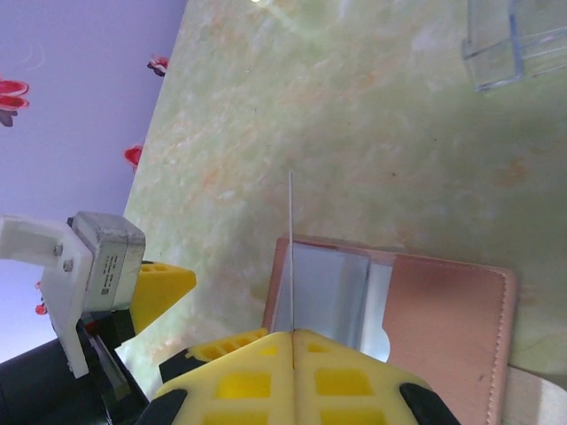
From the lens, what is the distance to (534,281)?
0.149m

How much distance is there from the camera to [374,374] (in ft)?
0.221

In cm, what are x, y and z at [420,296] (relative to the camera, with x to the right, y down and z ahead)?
(6.9, 4.3, 17.7)

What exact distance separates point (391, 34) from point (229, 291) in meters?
0.242

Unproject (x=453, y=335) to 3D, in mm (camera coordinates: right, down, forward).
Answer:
(79, 58, 162)

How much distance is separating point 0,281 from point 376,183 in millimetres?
613

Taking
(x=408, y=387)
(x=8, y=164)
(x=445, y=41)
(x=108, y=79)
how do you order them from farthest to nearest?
(x=108, y=79), (x=8, y=164), (x=445, y=41), (x=408, y=387)

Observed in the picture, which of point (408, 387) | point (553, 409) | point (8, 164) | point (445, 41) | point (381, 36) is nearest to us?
point (408, 387)

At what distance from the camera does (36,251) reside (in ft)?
0.577

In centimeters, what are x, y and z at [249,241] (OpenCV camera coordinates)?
(-3.2, 2.5, 30.4)

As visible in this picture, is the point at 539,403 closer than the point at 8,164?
Yes

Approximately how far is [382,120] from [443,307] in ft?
0.407

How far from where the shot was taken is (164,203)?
45.9 centimetres

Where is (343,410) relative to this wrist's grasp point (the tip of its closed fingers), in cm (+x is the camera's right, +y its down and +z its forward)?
(0.8, -0.3, -3.4)

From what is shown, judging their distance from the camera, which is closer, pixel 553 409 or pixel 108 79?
pixel 553 409

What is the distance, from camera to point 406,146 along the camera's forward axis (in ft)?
0.692

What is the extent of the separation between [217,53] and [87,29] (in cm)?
28.6

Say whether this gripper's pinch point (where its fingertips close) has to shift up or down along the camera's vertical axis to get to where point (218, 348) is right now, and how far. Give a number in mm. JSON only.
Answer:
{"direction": "down", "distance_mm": 38}

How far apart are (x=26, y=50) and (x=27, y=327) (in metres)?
0.442

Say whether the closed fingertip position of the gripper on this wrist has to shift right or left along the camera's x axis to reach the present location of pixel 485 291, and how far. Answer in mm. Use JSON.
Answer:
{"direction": "right", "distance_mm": 92}

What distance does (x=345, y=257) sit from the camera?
0.212 m

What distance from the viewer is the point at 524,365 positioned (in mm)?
145

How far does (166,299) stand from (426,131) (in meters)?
0.229

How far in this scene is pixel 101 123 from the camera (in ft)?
1.959

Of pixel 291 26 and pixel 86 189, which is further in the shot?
pixel 86 189

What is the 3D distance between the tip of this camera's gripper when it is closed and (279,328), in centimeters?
16.3

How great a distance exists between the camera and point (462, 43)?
198mm
